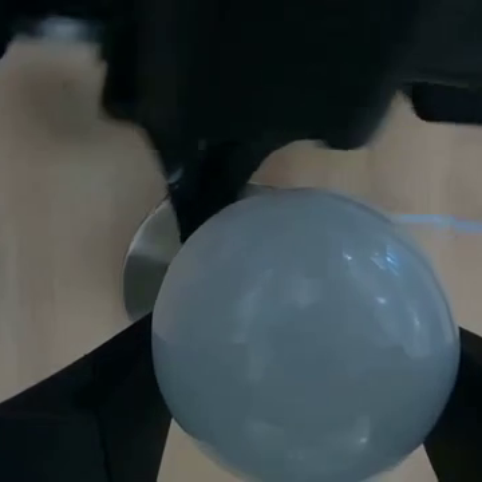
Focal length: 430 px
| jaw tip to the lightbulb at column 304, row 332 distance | 1.5 in |
